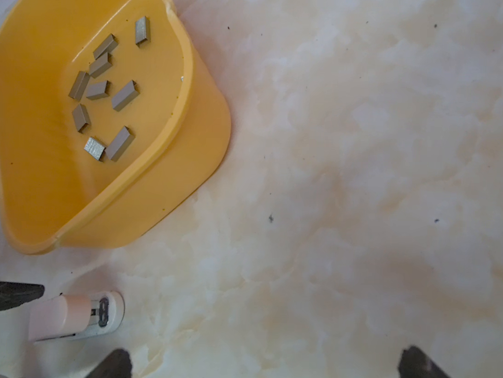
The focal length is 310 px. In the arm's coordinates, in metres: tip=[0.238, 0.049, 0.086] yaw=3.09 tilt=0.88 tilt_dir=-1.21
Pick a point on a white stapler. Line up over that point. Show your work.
White stapler: pixel (64, 316)
Going straight down, the gripper lands at: (326, 336)
Offset right in the image ~ -0.149 m
Offset up in the image ~ 0.009 m
Image right, in the arm's axes = (cos(yaw), sin(yaw)) = (cos(3.09), sin(3.09)) = (-0.999, 0.052)
Image up, in the arm's axes = (-sin(yaw), cos(yaw)) = (-0.052, -0.999)
Move = offset right * image right + offset up * image up = -0.149 * (-0.999, 0.052) + 0.009 * (-0.052, -0.999) = (0.148, -0.017) m
Goal = tip + move = (0.238, 0.049) + (0.148, -0.017) = (0.386, 0.032) m
Length of the move = sqrt(0.148**2 + (-0.017)**2) = 0.149 m
Already lined up (within 0.02 m)? 0.149 >= 0.02, so no
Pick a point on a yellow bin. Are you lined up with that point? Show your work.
Yellow bin: pixel (205, 151)
Going straight down, the gripper lands at: (326, 336)
Offset right in the image ~ -0.059 m
Offset up in the image ~ 0.099 m
Image right, in the arm's axes = (cos(yaw), sin(yaw)) = (cos(3.09), sin(3.09)) = (-0.999, 0.052)
Image up, in the arm's axes = (-sin(yaw), cos(yaw)) = (-0.052, -0.999)
Move = offset right * image right + offset up * image up = -0.059 * (-0.999, 0.052) + 0.099 * (-0.052, -0.999) = (0.054, -0.102) m
Goal = tip + move = (0.238, 0.049) + (0.054, -0.102) = (0.292, -0.053) m
Length of the move = sqrt(0.054**2 + (-0.102)**2) = 0.115 m
Lined up (within 0.02 m)? 0.115 >= 0.02, so no
